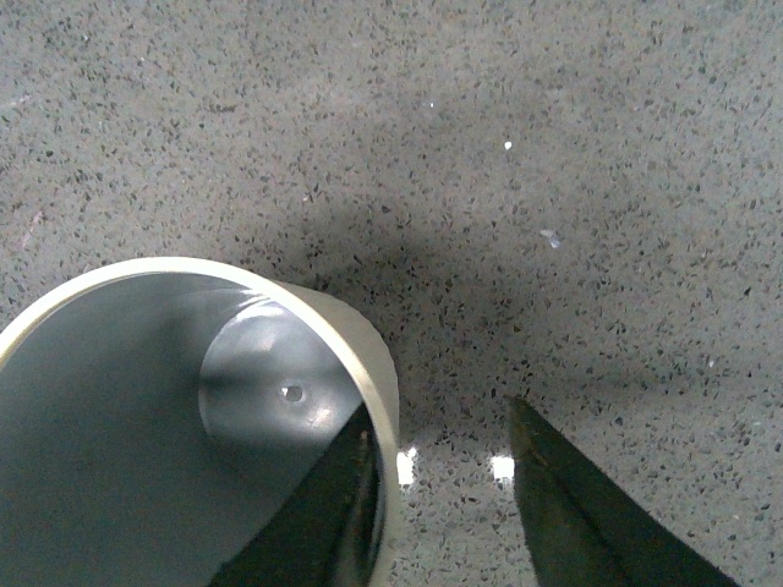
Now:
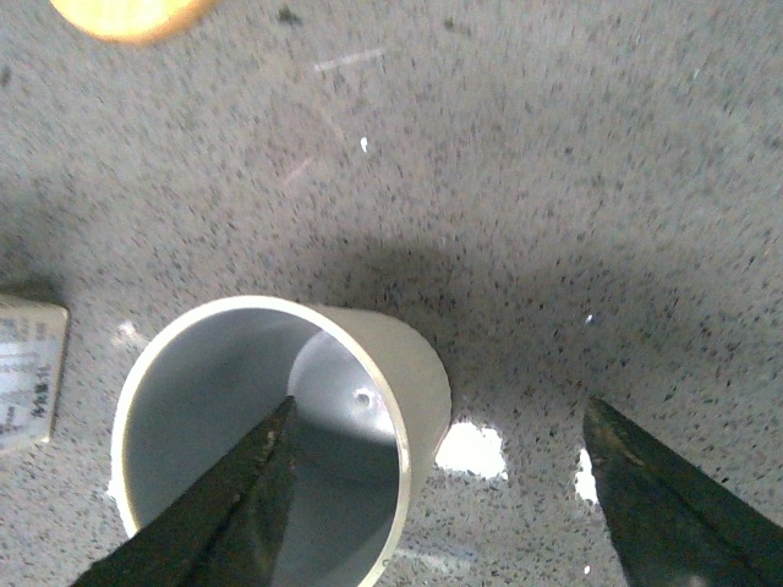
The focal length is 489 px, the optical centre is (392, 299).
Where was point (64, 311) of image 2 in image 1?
out of view
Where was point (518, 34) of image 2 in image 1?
out of view
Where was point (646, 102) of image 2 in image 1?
[104, 93]
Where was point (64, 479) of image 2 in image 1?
out of view
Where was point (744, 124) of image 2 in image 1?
[187, 97]
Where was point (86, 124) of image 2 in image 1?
out of view
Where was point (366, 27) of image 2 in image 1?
out of view
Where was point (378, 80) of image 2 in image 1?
out of view
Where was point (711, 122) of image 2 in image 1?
[161, 101]
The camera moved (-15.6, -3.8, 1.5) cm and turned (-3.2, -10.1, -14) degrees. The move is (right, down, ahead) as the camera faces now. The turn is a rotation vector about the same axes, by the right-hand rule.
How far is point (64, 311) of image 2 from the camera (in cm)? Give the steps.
Same point in image 1: out of view, so can't triangulate
Estimated depth ≈ 25.1 cm
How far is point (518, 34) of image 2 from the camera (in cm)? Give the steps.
Same point in image 1: out of view, so can't triangulate
Estimated depth ≈ 20.3 cm
